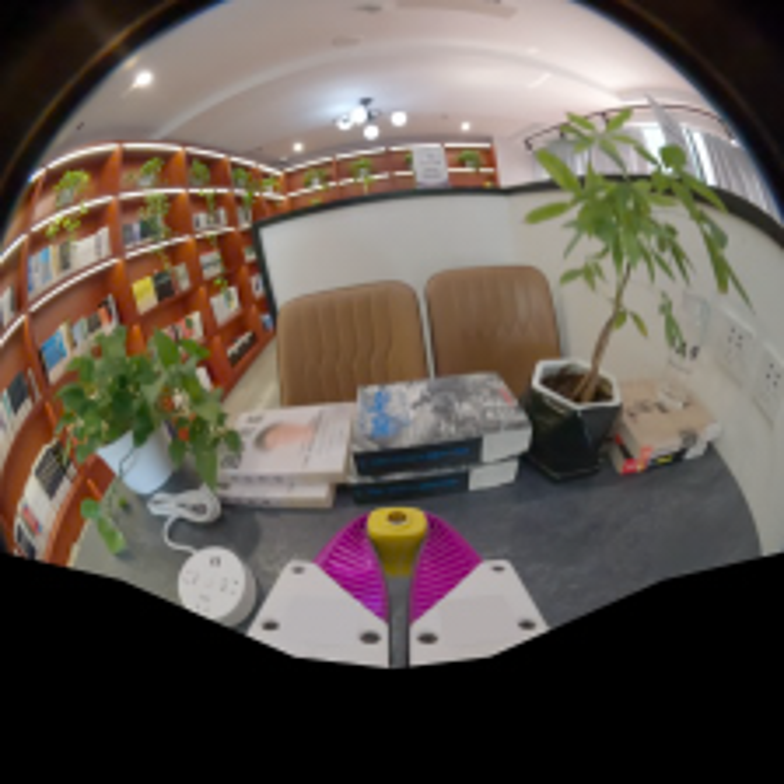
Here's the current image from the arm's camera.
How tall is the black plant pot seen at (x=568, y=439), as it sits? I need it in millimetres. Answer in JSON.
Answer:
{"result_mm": 110}
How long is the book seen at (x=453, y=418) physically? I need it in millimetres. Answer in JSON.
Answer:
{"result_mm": 199}
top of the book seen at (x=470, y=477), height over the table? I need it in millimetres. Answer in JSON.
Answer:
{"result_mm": 39}
